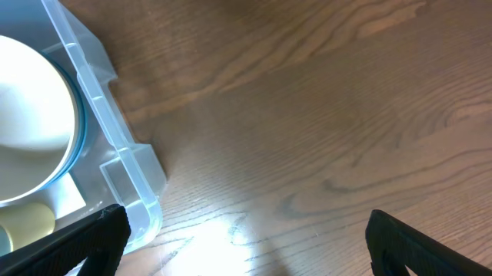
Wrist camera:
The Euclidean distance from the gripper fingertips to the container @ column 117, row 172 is 30.4 centimeters.
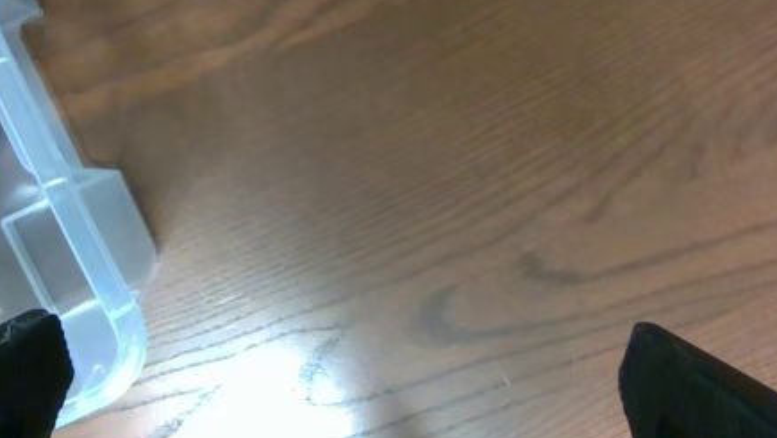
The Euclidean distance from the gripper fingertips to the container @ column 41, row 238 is 30.5 centimeters.
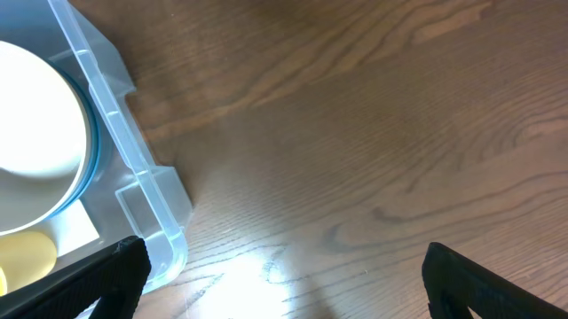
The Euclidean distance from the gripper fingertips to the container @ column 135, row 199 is 30.5 centimeters.
